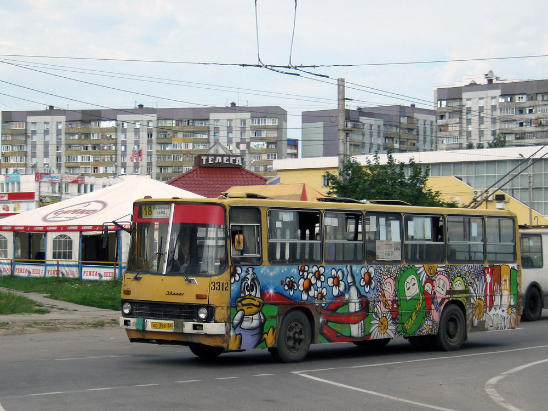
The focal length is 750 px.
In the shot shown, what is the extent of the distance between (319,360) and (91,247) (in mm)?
23703

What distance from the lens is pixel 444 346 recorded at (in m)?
15.5

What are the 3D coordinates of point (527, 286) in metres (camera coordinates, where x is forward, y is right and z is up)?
(23.45, 7.94, -2.55)

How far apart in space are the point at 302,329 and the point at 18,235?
26012 mm

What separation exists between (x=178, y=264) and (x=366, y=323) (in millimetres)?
4022

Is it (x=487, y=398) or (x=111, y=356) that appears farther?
(x=111, y=356)

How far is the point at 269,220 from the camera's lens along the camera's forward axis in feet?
40.2

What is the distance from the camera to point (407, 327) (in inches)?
577

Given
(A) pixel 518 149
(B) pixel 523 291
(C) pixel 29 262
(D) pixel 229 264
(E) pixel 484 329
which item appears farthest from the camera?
(A) pixel 518 149

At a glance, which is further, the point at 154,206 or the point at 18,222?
the point at 18,222

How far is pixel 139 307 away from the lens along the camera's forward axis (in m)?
11.9

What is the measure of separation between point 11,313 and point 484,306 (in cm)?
1249

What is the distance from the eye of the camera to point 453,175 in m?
66.1

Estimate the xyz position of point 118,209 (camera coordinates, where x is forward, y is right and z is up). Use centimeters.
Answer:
(3148, -653, -17)

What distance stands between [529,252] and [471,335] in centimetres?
543

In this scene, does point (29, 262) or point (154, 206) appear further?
point (29, 262)

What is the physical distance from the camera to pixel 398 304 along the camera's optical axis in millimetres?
14477

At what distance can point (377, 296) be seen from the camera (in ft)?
46.0

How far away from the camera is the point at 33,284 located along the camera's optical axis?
28.2 m

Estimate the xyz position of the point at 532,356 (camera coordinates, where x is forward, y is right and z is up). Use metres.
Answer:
(14.52, 5.02, -2.93)

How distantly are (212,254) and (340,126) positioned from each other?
49.9ft

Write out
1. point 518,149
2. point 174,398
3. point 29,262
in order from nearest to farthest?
point 174,398, point 29,262, point 518,149

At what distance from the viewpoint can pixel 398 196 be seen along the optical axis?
95.3ft
